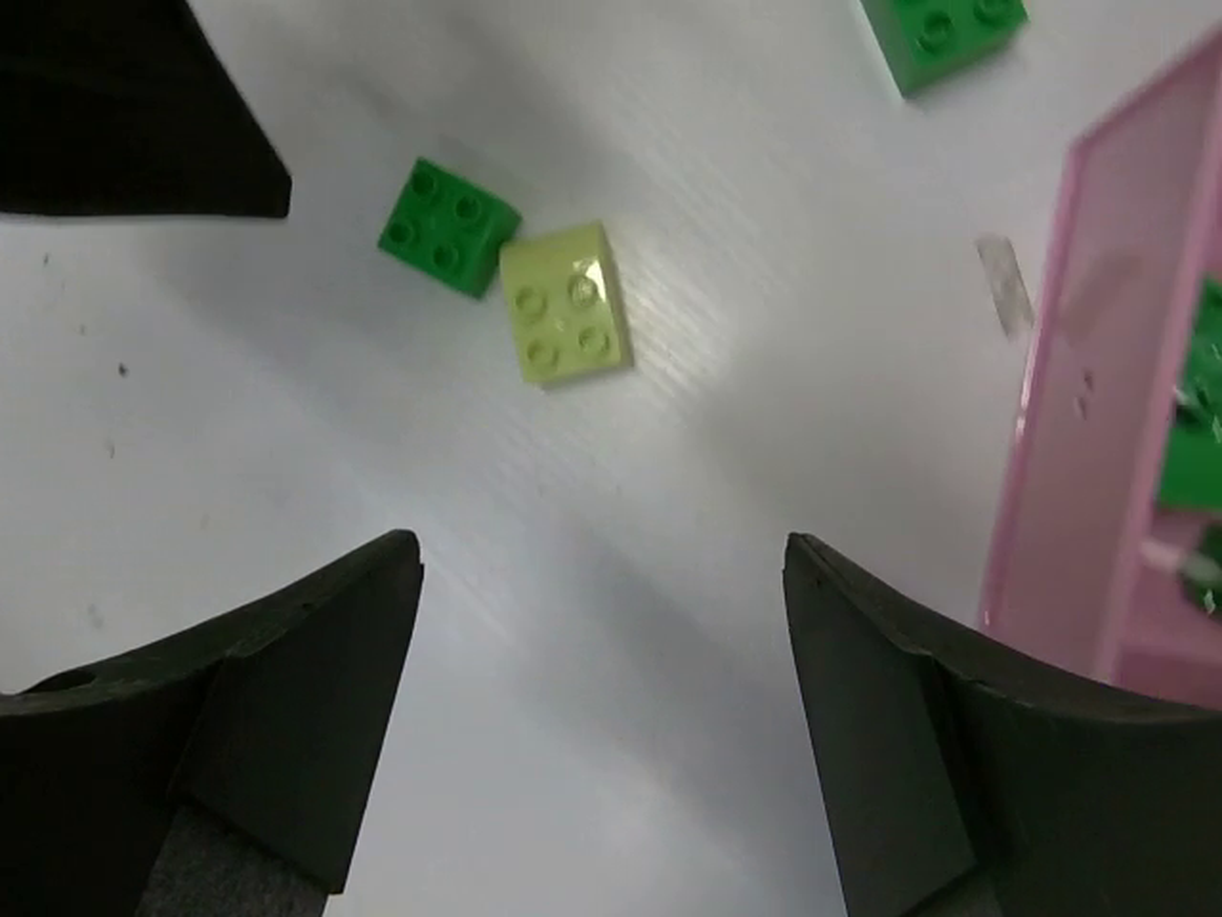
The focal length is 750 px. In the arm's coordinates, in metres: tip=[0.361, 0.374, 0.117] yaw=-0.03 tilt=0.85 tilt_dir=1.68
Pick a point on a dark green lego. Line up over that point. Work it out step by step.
Dark green lego: at (447, 228)
Going straight down, the gripper lands at: (657, 502)
Offset right in the picture ≈ -0.062 m
Offset up in the picture ≈ 0.085 m
Picture right, in the arm's axes = (cos(yaw), sin(yaw)) = (cos(-0.03), sin(-0.03)) = (1.000, -0.030)
Picture up, in the arm's axes = (-sin(yaw), cos(yaw)) = (0.030, 1.000)
Move = offset right × picture right + offset up × picture up = -0.062 × (1.000, -0.030) + 0.085 × (0.030, 1.000) = (-0.059, 0.087) m
Target = tip + move = (0.361, 0.374) + (-0.059, 0.087) = (0.302, 0.461) m
Distance to move = √((-0.059)² + 0.087²) = 0.105 m
Lined up before moving (within 0.02 m)? 0.105 ≥ 0.02, so no
